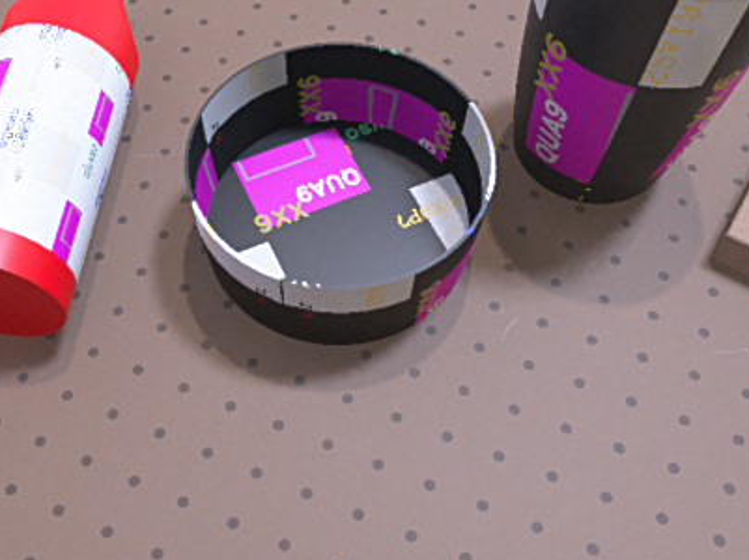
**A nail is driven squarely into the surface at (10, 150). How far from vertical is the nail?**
11°

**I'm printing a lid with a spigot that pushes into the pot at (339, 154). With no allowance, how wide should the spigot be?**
11.3 cm

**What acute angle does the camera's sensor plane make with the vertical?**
59°

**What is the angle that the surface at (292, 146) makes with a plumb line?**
90°

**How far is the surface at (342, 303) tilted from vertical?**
1°

